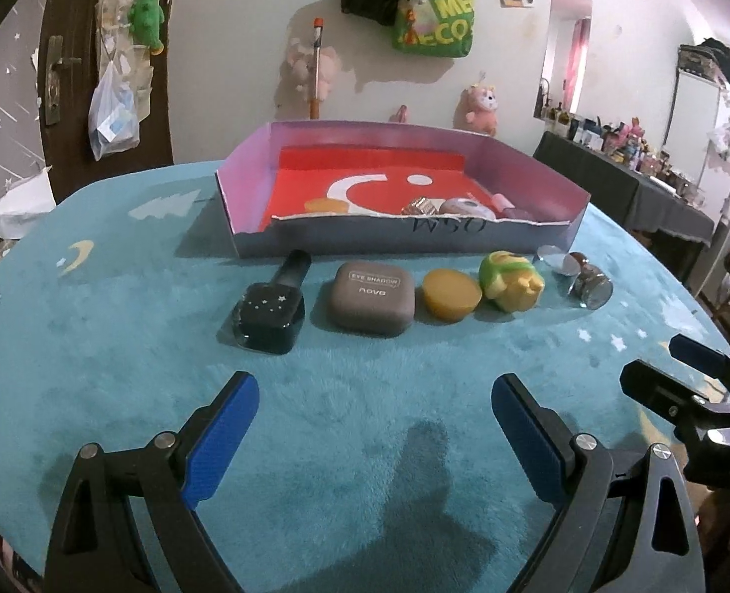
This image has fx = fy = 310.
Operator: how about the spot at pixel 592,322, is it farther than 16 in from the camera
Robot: no
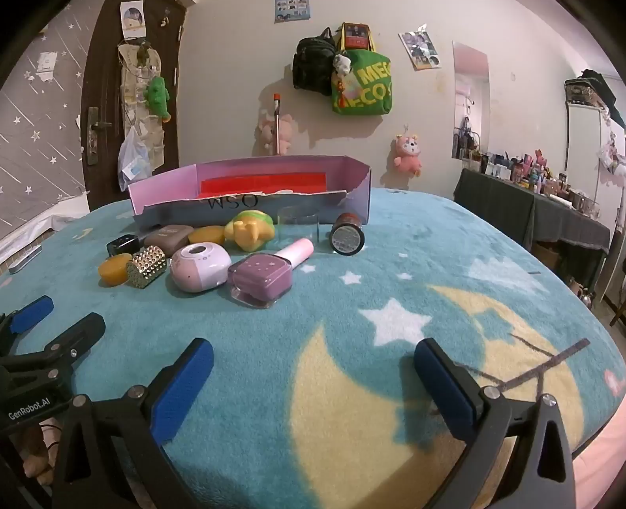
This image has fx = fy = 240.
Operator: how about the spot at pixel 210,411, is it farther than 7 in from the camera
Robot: no
